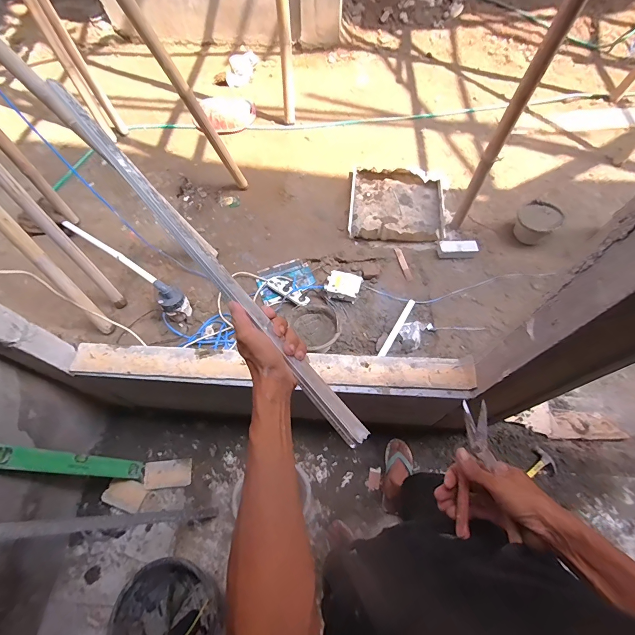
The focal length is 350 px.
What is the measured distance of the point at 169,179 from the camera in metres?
2.31

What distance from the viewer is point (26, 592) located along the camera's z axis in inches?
42.14

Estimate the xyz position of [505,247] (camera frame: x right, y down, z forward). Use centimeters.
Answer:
(107.3, -39.9, 199.9)

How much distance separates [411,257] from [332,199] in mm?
632

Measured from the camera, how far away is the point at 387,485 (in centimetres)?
118.8

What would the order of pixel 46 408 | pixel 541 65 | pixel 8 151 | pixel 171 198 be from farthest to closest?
pixel 171 198
pixel 8 151
pixel 541 65
pixel 46 408

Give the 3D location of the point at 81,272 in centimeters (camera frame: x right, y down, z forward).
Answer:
(-123.2, -23.3, 182.6)

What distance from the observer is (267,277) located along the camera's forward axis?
1909mm

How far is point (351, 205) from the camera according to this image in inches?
84.75

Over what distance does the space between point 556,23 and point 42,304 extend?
2534 mm

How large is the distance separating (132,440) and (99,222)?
1.49 meters

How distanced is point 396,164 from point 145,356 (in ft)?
6.93

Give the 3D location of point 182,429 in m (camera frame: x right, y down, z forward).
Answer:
(-0.526, 0.437, 1.361)

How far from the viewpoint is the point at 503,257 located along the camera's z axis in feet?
6.52

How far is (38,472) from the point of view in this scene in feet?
3.34

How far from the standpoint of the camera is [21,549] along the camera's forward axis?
1.07 metres

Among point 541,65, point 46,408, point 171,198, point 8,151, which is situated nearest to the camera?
point 46,408

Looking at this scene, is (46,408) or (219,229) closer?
(46,408)

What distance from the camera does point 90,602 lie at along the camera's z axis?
1.13 m

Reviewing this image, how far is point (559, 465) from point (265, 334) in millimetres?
1396

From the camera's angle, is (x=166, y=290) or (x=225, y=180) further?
(x=225, y=180)

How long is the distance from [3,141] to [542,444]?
2.68 metres
